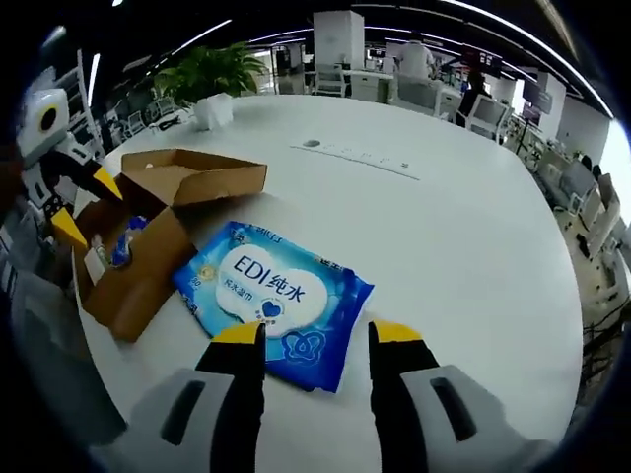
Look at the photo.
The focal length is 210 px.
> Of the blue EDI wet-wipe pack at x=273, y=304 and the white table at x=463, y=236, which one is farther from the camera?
the white table
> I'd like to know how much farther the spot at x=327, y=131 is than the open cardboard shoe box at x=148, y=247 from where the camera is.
34.5 cm
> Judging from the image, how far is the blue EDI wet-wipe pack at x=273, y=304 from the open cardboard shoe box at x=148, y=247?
14.2 cm
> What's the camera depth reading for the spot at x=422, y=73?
156.6 cm
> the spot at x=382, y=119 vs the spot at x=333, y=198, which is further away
the spot at x=382, y=119
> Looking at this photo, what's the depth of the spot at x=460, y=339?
15.8 cm
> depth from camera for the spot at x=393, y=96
153.9 cm
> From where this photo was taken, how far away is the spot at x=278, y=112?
67.4 cm
